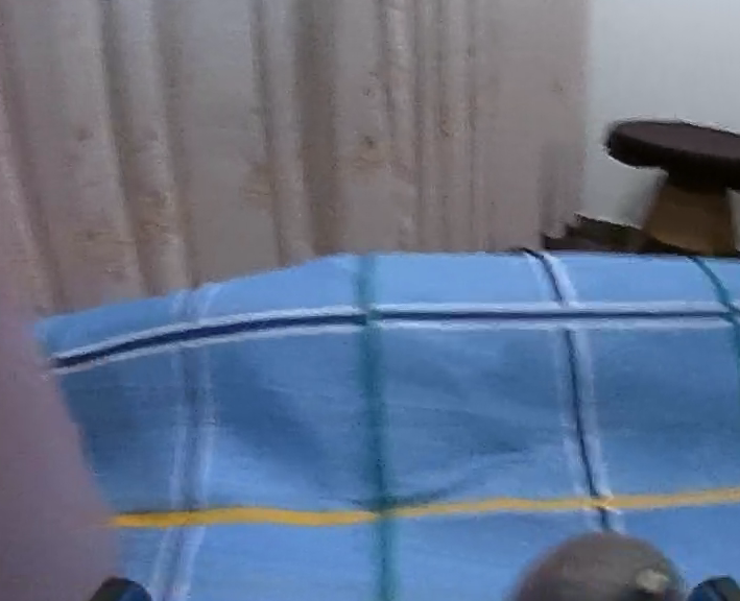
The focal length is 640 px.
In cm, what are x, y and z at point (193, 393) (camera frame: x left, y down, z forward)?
(7.4, 3.7, 25.8)

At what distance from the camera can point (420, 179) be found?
4.978 feet

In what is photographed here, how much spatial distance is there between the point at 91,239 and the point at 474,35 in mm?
1200

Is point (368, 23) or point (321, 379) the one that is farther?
point (368, 23)

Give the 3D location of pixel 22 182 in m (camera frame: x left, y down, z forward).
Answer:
(0.464, -0.173, 0.759)

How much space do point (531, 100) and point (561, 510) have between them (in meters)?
1.948

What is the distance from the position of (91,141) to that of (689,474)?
0.811 metres

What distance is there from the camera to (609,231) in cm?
244.0

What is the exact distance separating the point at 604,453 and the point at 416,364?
82mm

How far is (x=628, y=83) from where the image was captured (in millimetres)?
2252

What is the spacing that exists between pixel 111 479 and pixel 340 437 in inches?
4.02

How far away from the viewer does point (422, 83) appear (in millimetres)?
1437

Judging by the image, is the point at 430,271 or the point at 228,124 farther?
the point at 228,124

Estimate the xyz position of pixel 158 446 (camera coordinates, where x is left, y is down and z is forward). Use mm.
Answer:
(90, 59, 253)

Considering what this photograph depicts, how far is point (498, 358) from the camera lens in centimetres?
24.5

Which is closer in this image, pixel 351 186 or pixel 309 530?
pixel 309 530

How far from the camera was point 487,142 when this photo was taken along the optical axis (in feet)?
6.015

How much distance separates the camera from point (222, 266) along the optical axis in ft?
3.698

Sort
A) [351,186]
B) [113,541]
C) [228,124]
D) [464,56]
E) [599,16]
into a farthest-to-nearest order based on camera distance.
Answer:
[599,16]
[464,56]
[351,186]
[228,124]
[113,541]

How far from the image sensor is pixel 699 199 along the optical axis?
1.813 m

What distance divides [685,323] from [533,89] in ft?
6.200

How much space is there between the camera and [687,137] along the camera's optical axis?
73.77 inches

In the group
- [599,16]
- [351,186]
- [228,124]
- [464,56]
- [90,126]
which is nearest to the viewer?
[90,126]
